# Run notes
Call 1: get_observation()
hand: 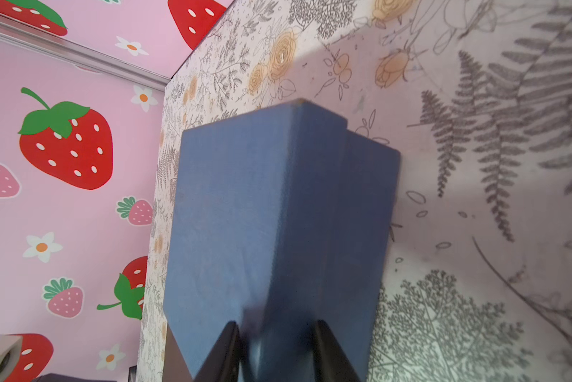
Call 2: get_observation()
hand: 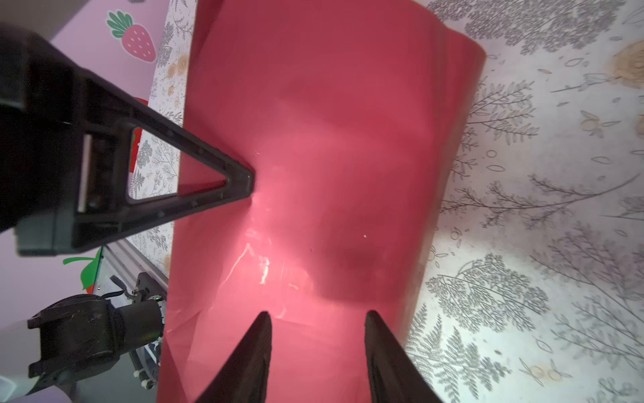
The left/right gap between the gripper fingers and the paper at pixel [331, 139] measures 0.9 cm right.
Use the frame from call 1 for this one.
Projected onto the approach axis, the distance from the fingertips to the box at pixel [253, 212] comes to 1.9 cm.
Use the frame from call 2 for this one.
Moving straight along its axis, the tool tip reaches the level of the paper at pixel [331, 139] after 6.3 cm.
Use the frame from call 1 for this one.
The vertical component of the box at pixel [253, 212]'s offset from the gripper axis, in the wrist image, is 4.1 cm up.
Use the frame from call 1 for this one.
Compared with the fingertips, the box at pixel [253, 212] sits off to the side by 0.8 cm left.
